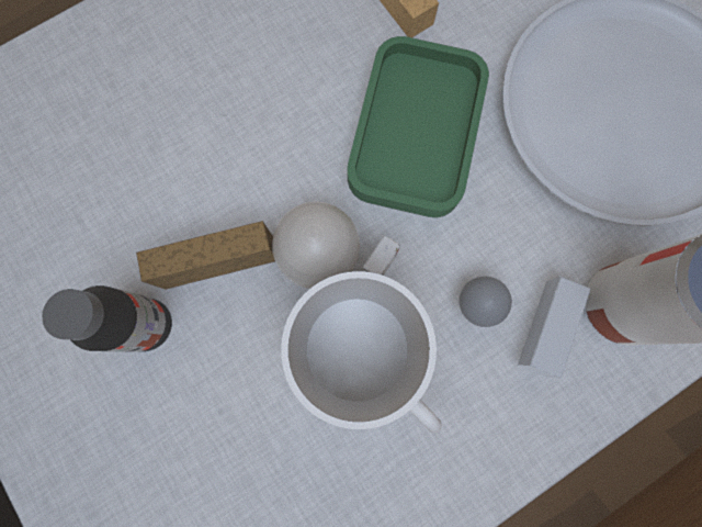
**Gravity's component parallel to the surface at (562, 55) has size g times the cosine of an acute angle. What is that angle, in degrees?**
90°.

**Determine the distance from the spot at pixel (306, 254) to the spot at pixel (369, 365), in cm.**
10.7 cm.

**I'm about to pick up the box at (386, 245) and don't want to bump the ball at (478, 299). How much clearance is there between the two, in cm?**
5.8 cm.

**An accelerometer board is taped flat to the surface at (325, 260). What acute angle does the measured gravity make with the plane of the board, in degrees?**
54°.

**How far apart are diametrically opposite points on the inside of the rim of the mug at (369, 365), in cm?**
8.4 cm.

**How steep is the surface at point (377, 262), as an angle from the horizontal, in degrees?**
0°.

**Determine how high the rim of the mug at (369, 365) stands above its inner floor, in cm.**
9.9 cm.

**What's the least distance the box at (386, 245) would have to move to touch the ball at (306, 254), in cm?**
0.7 cm.

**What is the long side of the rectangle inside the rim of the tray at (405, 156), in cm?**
13.3 cm.

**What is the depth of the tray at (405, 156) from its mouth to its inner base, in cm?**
1.5 cm.

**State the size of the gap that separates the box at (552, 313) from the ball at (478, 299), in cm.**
2.5 cm.

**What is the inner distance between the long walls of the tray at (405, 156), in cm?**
8.5 cm.

